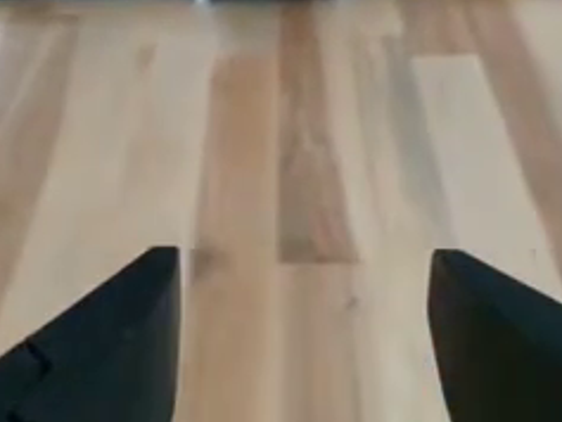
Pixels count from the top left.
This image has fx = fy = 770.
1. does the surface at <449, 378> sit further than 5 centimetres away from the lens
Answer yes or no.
Yes
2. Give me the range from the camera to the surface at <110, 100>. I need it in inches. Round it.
19 inches
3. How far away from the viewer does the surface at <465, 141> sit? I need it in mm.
448 millimetres
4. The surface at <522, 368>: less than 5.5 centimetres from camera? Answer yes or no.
No
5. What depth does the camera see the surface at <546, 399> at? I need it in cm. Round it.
8 centimetres
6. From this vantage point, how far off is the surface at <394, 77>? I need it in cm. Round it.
50 centimetres
